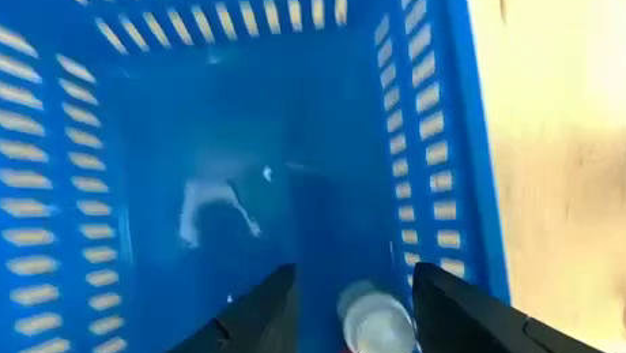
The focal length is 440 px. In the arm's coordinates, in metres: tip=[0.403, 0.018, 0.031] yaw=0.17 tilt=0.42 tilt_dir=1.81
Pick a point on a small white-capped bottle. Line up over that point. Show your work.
Small white-capped bottle: pixel (374, 316)
Where the gripper would land: (359, 275)
Error right in the image ≈ 0.002 m
Error up in the image ≈ -0.007 m
Image right, in the arm's axes = (cos(yaw), sin(yaw)) = (cos(0.17), sin(0.17)) = (0.986, 0.169)
Image up, in the arm's axes = (-sin(yaw), cos(yaw)) = (-0.169, 0.986)
Move = error right · image right + error up · image up = 0.002 · (0.986, 0.169) + (-0.007) · (-0.169, 0.986) = (0.003, -0.007) m
Goal = tip + move = (0.403, 0.018) + (0.003, -0.007) = (0.406, 0.011) m
Length of the move = √(0.003² + (-0.007)²) = 0.008 m
Already lined up (within 0.02 m)? 0.008 < 0.02, so yes
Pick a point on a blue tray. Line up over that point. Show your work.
Blue tray: pixel (211, 124)
Where the gripper would land: (359, 275)
Error right in the image ≈ -0.049 m
Error up in the image ≈ 0.048 m
Image right, in the arm's axes = (cos(yaw), sin(yaw)) = (cos(0.17), sin(0.17)) = (0.986, 0.169)
Image up, in the arm's axes = (-sin(yaw), cos(yaw)) = (-0.169, 0.986)
Move = error right · image right + error up · image up = -0.049 · (0.986, 0.169) + 0.048 · (-0.169, 0.986) = (-0.056, 0.039) m
Goal = tip + move = (0.403, 0.018) + (-0.056, 0.039) = (0.347, 0.057) m
Length of the move = √((-0.056)² + 0.039²) = 0.068 m
Already lined up (within 0.02 m)? 0.068 ≥ 0.02, so no
